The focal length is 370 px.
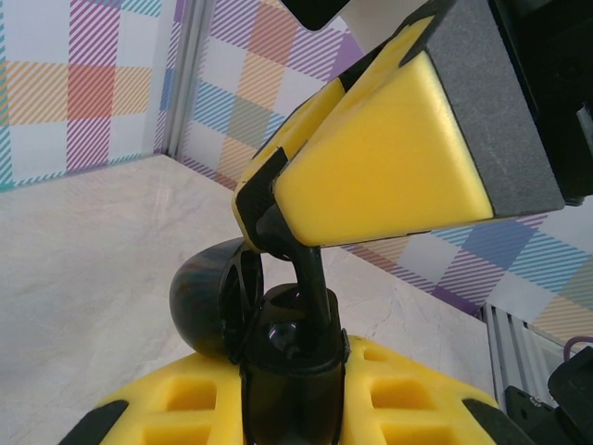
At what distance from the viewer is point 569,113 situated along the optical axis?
0.320 ft

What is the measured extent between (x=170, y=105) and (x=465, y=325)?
716mm

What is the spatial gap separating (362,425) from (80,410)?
32.8 cm

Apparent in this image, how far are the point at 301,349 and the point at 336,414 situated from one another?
1.4 cm

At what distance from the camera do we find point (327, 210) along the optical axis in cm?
7.1

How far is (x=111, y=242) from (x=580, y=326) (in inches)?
30.67

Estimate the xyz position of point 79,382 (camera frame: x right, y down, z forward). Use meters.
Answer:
(-0.186, 0.139, 0.316)

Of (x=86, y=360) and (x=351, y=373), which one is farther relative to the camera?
(x=86, y=360)

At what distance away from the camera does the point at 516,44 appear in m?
0.099

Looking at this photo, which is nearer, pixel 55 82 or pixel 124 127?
pixel 55 82

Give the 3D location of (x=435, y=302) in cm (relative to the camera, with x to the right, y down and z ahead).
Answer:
(25.0, 13.6, 62.5)

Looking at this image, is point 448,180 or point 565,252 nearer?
point 448,180

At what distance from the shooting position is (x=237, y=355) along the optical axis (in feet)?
0.233

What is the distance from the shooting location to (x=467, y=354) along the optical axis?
52.8cm

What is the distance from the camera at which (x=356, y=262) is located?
65.4 cm

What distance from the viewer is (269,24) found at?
68.1cm

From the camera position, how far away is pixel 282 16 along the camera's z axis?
2.190 feet
